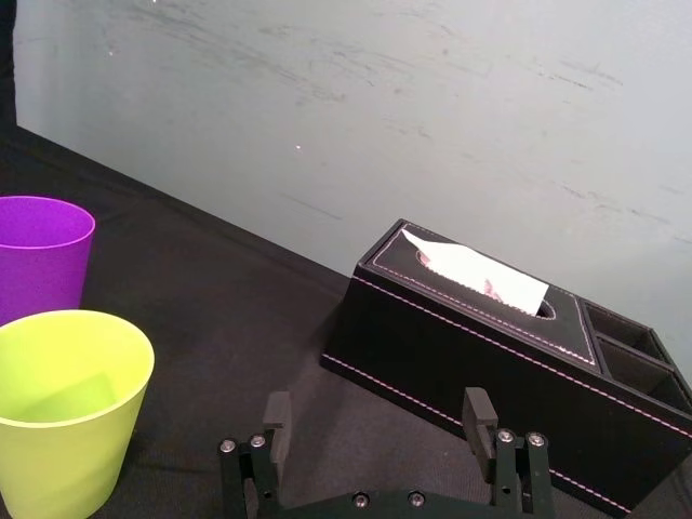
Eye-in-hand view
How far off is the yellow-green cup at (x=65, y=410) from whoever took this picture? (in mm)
~206mm

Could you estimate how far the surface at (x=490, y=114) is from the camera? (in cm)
~59.7cm

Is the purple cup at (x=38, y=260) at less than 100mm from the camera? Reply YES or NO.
NO

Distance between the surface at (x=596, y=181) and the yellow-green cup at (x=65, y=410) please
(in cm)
~63.6cm

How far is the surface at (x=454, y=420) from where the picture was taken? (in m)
~0.314m

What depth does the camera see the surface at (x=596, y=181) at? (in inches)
~22.9in

